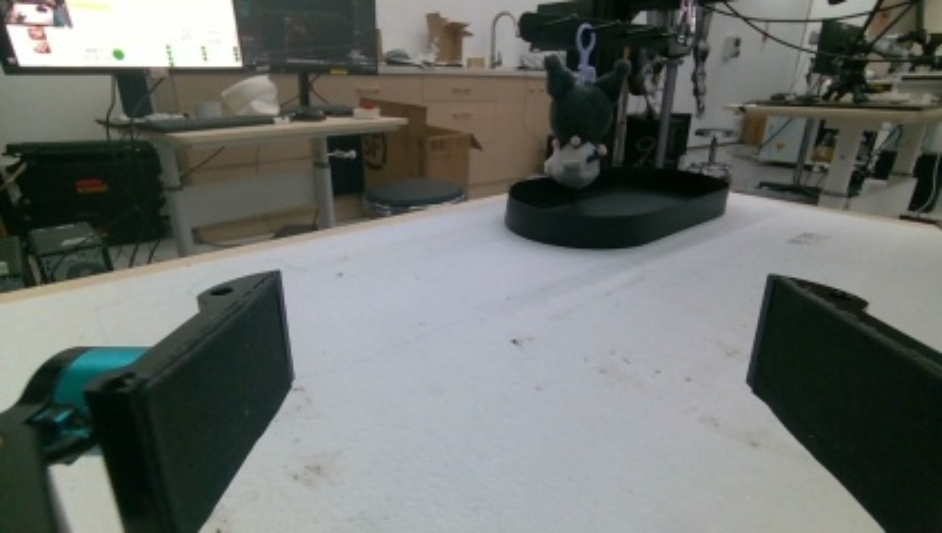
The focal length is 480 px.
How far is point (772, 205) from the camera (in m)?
0.574
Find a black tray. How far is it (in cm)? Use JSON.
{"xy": [547, 218], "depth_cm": 41.8}
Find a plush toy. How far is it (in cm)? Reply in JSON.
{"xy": [583, 98], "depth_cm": 47.5}
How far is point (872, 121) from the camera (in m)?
1.599
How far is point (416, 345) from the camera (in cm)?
26.4
